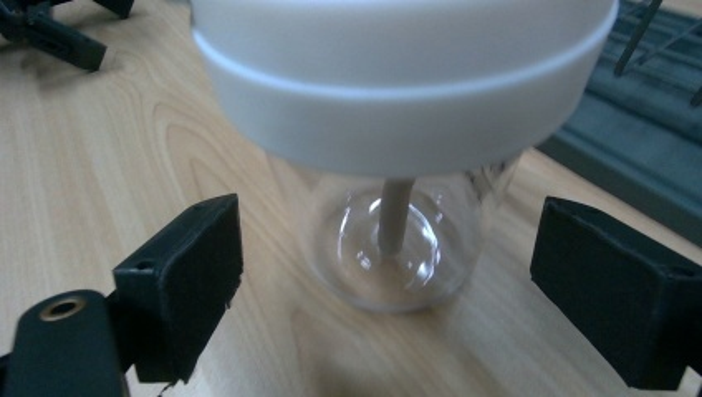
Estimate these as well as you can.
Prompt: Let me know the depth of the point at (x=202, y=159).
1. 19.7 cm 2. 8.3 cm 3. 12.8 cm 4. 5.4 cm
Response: 1

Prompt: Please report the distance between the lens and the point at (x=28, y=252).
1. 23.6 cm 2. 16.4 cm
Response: 2

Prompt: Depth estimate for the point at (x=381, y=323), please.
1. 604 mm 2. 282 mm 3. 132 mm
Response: 3

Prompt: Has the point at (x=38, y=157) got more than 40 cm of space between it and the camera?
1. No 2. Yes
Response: 1

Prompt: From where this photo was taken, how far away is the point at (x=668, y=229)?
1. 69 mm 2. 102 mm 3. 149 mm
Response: 3

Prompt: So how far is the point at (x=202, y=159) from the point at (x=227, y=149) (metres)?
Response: 0.014 m

